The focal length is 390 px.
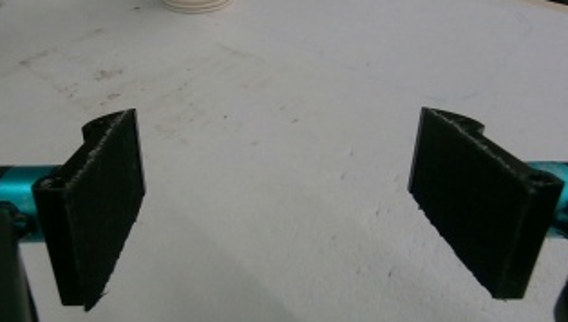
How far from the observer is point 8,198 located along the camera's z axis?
7.4 centimetres

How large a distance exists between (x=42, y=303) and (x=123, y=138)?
11.0 cm

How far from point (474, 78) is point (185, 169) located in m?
0.212

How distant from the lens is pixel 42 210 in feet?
0.222

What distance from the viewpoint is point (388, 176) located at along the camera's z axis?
219 mm

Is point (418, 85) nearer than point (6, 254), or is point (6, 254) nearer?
point (6, 254)

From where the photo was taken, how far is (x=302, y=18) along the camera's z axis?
35.3cm

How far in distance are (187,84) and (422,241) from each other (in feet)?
0.600

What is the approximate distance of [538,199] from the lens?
0.248 ft

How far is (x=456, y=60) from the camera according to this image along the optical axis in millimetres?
307

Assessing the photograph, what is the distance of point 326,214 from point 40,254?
0.452 ft

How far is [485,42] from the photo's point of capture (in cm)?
32.8

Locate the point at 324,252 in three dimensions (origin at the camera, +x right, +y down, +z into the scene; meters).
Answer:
(0.018, 0.042, 0.183)

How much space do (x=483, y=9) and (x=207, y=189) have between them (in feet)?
1.030

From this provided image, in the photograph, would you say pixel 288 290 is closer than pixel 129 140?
No

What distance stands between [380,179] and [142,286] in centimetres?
13.1

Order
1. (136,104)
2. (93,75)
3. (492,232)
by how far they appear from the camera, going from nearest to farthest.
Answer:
(492,232), (136,104), (93,75)

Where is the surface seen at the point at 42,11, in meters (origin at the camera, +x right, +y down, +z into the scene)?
(-0.234, -0.145, 0.357)

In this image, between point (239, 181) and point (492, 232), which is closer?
point (492, 232)

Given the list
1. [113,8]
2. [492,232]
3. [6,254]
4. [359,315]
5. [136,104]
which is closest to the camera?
[6,254]

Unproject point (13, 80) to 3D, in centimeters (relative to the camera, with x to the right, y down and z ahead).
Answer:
(-20.2, -6.0, 27.4)

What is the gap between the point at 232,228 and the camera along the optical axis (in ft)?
0.623

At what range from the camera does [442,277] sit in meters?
0.178
